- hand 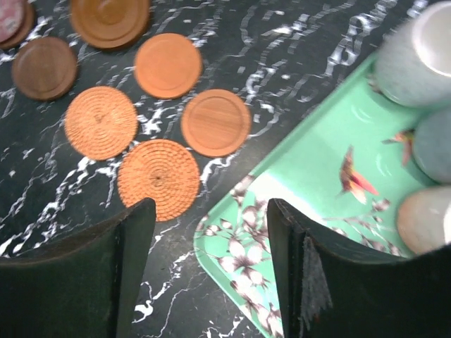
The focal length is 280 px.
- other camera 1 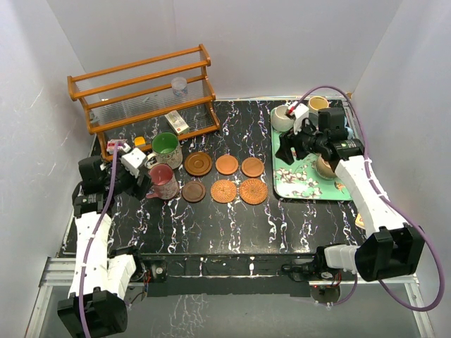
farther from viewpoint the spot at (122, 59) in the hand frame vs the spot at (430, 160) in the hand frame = The spot at (122, 59) in the hand frame
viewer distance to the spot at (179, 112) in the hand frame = 368 millimetres
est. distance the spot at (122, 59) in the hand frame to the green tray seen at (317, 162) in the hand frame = 296 millimetres
